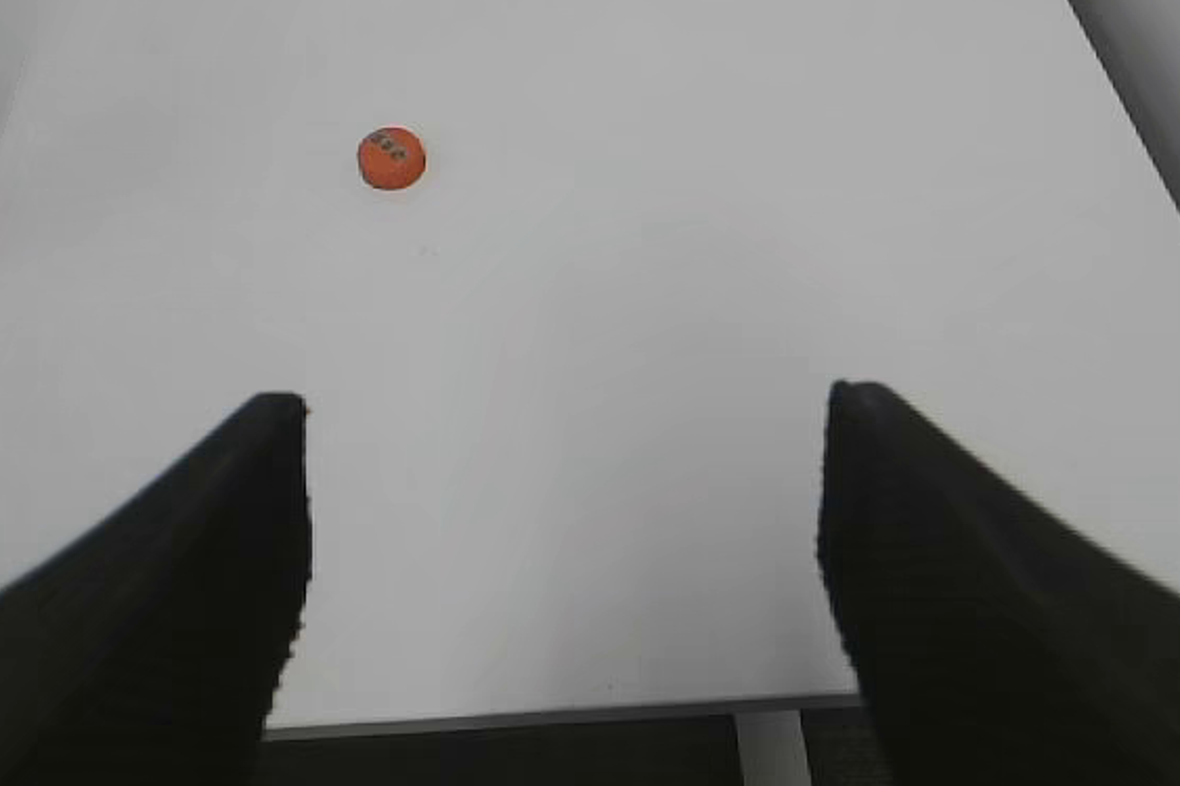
the small round orange screw cap at column 390, row 151 est. width: 29 mm
the small round orange screw cap at column 390, row 151 distance from lens: 465 mm
